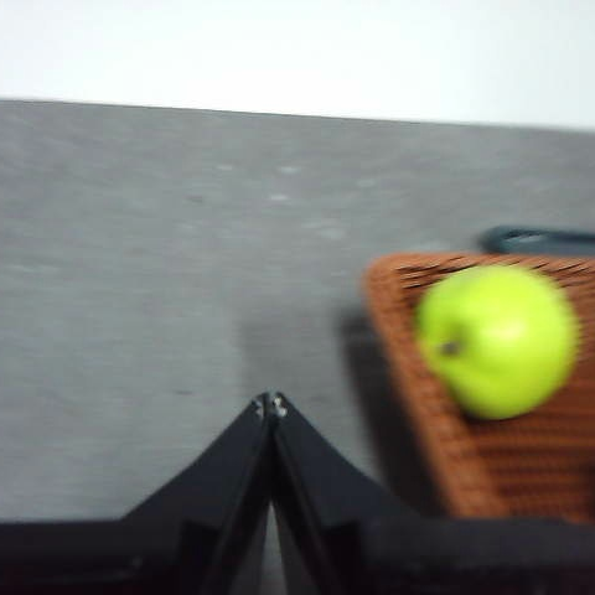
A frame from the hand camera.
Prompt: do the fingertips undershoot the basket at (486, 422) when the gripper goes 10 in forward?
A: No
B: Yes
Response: A: No

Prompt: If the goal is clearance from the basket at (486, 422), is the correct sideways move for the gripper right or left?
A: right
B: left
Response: B: left

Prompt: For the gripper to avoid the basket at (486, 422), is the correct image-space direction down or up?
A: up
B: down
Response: A: up

